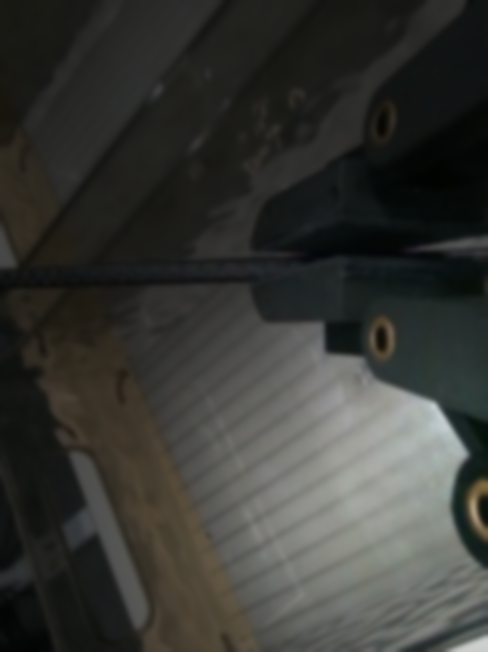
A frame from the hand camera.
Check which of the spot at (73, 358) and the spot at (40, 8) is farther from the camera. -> the spot at (40, 8)
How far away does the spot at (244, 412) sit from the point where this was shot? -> 24.6 cm
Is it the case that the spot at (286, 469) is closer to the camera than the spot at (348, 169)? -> no
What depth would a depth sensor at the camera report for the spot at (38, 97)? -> 34.8 cm
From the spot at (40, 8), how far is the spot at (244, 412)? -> 25.0 cm
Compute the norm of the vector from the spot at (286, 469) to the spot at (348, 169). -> 17.8 cm
